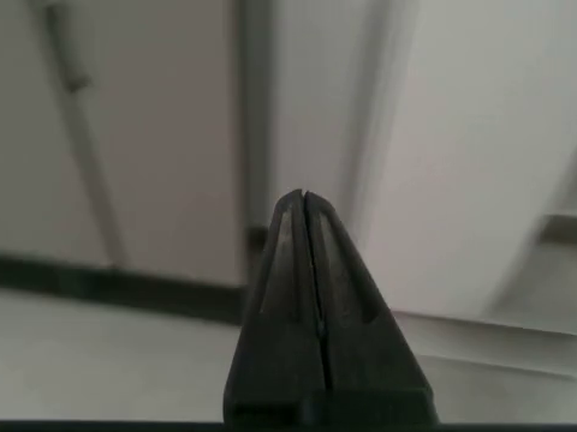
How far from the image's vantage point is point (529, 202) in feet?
1.803

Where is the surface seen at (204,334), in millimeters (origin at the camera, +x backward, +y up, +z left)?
(-808, -246, 176)

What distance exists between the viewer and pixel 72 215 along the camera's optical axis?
673 millimetres

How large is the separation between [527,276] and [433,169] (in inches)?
15.29

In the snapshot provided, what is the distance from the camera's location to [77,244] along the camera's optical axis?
71.8 cm

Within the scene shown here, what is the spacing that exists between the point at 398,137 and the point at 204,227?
33.6 cm

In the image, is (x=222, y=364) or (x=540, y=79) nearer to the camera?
(x=540, y=79)

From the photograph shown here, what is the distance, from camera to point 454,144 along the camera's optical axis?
52.0 centimetres

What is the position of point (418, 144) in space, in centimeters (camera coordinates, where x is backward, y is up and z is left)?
(-52.3, 9.4, -17.0)

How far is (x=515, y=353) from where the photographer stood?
80.7 centimetres

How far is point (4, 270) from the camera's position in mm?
850

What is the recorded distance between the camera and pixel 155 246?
0.696 metres

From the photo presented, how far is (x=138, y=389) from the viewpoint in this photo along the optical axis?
719 millimetres

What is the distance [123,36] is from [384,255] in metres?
0.493

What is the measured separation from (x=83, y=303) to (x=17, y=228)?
21.8cm

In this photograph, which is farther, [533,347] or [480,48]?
[533,347]

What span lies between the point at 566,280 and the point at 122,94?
33.11 inches

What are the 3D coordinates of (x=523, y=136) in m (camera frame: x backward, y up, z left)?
(-0.506, 0.101, -0.296)

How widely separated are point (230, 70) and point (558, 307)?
0.698 m

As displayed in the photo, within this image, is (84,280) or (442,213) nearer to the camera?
(442,213)

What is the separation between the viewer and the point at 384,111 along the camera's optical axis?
0.497m
